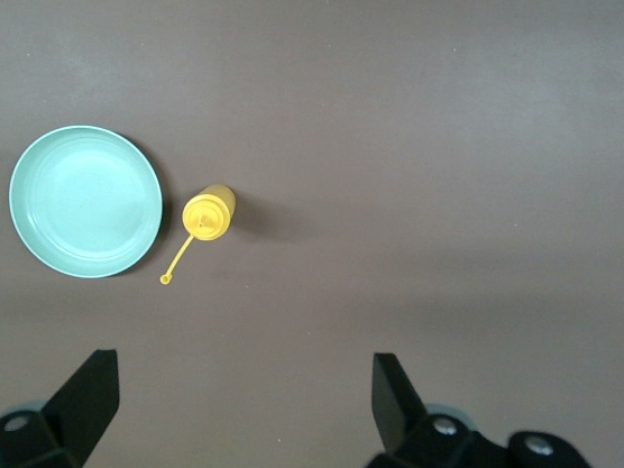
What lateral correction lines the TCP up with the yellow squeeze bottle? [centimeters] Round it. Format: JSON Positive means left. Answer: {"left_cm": 5}
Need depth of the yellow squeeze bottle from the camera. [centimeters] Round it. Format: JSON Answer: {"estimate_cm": 43}
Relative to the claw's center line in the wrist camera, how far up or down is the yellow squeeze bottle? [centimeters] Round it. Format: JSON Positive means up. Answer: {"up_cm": 2}
